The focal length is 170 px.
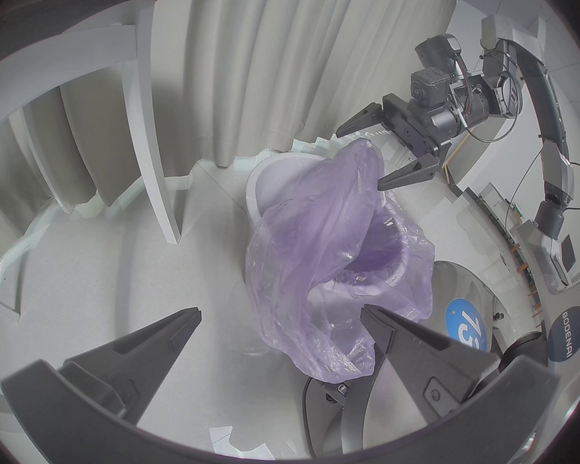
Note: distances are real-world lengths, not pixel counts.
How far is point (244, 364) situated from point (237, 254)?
22.5 centimetres

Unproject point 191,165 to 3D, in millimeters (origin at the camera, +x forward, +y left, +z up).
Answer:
(459, 298, 201)

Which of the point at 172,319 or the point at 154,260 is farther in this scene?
the point at 154,260

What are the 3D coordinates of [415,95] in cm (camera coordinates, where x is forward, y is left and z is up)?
(12.9, -13.4, 13.9)

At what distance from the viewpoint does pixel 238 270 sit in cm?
36.0

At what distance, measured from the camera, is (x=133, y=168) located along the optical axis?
0.36 meters

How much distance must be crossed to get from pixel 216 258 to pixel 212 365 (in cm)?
21.0

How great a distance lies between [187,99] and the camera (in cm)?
31.0

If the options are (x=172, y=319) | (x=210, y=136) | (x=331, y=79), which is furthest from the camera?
(x=331, y=79)

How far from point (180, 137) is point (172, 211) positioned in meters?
0.22

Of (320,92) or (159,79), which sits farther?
(320,92)

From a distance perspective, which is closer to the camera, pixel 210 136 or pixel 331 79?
pixel 210 136

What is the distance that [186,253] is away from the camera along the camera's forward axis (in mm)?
344

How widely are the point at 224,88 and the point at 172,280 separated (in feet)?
1.50

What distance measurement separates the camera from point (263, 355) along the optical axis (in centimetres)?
27.5

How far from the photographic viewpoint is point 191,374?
0.21m

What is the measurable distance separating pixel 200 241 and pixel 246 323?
0.21m

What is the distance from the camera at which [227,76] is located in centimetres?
30.6

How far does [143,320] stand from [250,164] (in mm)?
585

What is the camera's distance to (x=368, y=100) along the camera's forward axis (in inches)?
37.87

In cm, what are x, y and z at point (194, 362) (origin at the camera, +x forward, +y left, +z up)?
(23.0, 15.5, -22.2)

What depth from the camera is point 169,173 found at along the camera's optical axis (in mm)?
416

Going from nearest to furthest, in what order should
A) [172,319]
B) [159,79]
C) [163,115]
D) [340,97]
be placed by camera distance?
[172,319] → [159,79] → [163,115] → [340,97]
